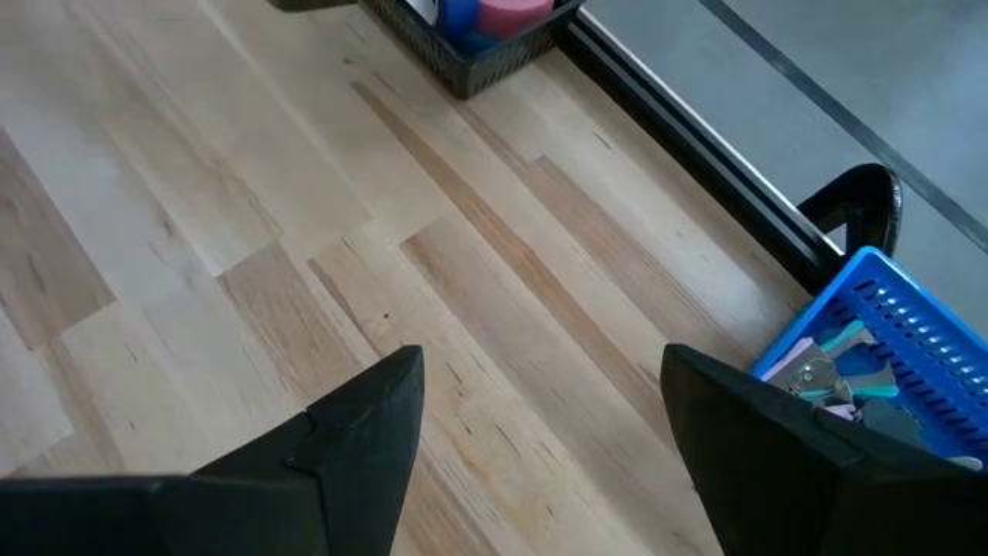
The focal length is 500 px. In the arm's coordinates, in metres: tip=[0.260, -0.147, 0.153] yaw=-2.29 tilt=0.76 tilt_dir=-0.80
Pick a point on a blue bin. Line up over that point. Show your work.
Blue bin: at (888, 340)
Spot straight below the gripper: (497, 436)
Error right in the picture ≈ 0.222 m
Error up in the picture ≈ 0.053 m
Picture right, in the arm's axes = (cos(yaw), sin(yaw)) = (cos(-2.29), sin(-2.29)) = (-0.659, -0.752)
Picture up, in the arm's axes = (-sin(yaw), cos(yaw)) = (0.752, -0.659)
Move = error right × picture right + error up × picture up = 0.222 × (-0.659, -0.752) + 0.053 × (0.752, -0.659) = (-0.106, -0.202) m
Goal = tip + move = (0.260, -0.147) + (-0.106, -0.202) = (0.154, -0.349) m
Distance to move = √((-0.106)² + (-0.202)²) = 0.228 m
Lined up to begin with (within 0.02 m)? 0.228 ≥ 0.02, so no
